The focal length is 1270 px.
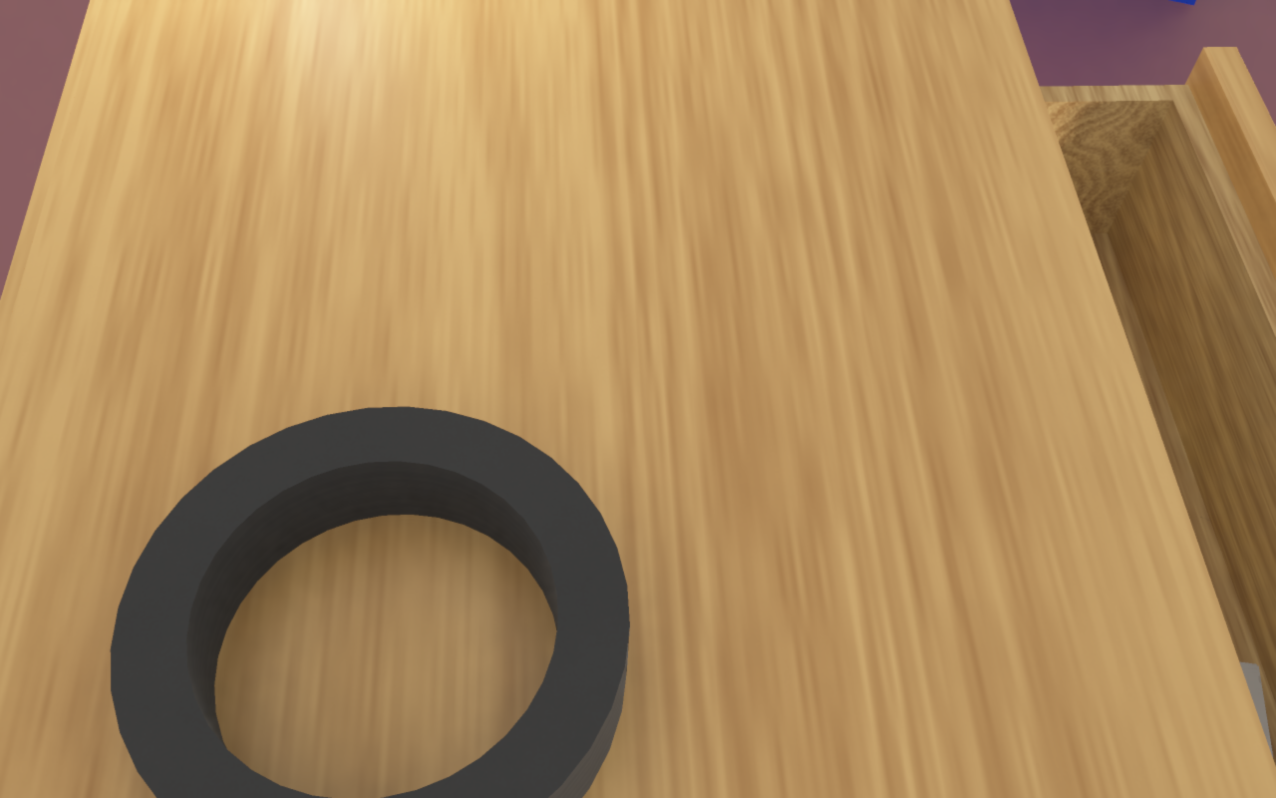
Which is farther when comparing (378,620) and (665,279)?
(665,279)

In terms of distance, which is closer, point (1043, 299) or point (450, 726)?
point (450, 726)

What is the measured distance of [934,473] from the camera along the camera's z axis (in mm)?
317

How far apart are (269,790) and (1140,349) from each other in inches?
14.10

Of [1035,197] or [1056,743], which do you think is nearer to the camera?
[1056,743]

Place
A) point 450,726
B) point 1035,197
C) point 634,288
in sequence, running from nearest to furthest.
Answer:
point 450,726 < point 634,288 < point 1035,197

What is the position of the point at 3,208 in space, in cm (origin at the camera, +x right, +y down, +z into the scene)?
(-90.0, -26.9, 179.9)

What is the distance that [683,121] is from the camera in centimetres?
38.6

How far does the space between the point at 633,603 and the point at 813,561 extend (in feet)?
0.146

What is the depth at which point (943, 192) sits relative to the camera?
1.223 ft

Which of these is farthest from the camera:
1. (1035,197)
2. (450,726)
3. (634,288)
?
(1035,197)

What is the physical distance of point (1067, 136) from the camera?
0.461 m

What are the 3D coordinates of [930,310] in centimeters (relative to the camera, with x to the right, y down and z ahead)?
(8.0, -2.4, 34.7)

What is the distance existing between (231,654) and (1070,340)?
0.228 metres

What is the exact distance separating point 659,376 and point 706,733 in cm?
9.6

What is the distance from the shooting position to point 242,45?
399 mm

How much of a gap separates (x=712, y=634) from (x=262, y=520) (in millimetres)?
104

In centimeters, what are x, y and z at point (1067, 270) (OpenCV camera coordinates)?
(12.1, -3.6, 35.7)

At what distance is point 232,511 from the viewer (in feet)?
0.906

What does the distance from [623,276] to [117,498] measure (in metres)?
0.141

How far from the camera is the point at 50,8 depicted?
2.050 m

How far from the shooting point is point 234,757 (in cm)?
24.5

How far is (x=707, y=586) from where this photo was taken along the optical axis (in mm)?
297
